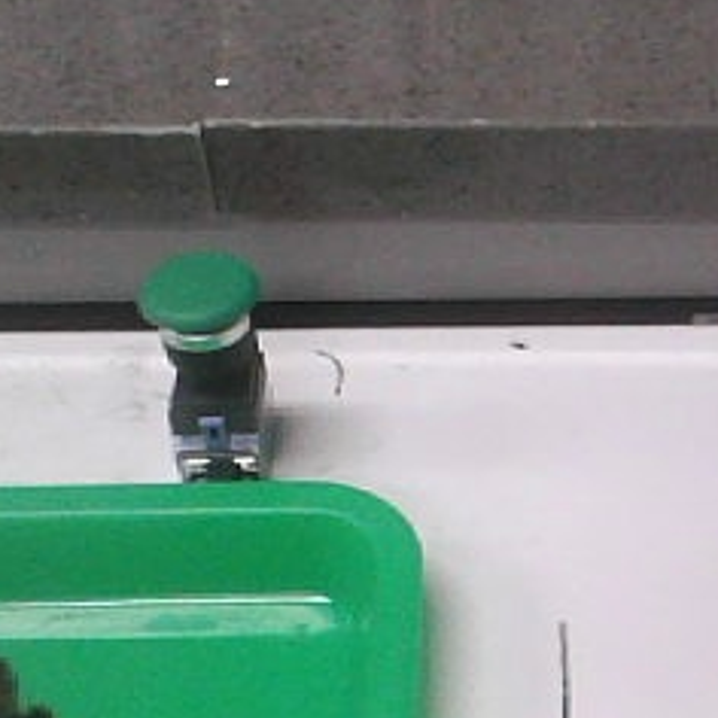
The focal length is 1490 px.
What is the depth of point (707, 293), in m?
0.587
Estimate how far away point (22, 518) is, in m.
0.462
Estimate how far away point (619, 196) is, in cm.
53.8
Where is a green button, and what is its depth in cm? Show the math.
Position in the image: (196, 290)
Edge pixels: (141, 293), (257, 293)
Size in pixels = 257 − 141 = 116 px
Actual size ≈ 3.6 cm
Depth = focal length × actual size ÷ size in pixels = 1490 × 3.6 ÷ 116 = 46.2 cm
